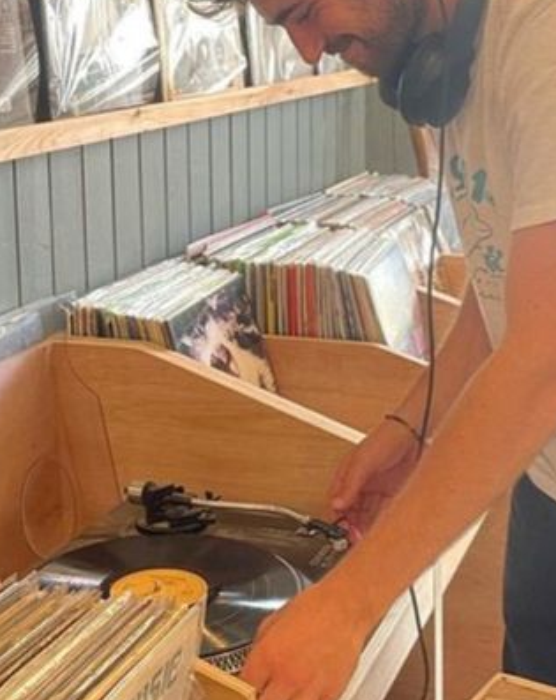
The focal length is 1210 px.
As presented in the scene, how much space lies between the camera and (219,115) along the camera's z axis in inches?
84.4

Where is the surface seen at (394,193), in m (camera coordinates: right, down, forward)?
(0.26, -0.36, 2.72)

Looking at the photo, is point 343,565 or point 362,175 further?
point 362,175

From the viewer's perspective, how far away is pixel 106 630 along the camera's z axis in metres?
0.78

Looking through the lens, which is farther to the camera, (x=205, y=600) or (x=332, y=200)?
(x=332, y=200)

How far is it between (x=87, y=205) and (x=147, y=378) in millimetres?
307

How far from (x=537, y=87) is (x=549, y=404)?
274 mm

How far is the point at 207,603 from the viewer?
1186 mm

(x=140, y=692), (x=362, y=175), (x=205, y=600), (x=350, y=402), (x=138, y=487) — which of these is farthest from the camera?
(x=362, y=175)

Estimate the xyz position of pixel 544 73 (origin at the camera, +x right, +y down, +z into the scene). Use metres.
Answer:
(0.23, -0.24, 1.04)

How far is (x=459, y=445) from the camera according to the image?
3.41ft

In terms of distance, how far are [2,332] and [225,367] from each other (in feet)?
1.11

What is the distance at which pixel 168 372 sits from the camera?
1.62m

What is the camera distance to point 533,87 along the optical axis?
1.05 m

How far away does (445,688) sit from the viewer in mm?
2137

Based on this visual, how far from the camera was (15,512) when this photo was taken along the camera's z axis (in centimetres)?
162

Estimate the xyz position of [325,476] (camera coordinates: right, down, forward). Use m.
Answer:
(0.06, 0.16, 1.55)

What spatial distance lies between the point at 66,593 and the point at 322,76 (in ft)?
6.26

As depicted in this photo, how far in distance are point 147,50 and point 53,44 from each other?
11.2 inches

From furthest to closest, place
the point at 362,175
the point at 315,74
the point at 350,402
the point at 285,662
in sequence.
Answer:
the point at 362,175
the point at 315,74
the point at 350,402
the point at 285,662

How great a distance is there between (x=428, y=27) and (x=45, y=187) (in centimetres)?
68

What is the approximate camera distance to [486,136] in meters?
1.23
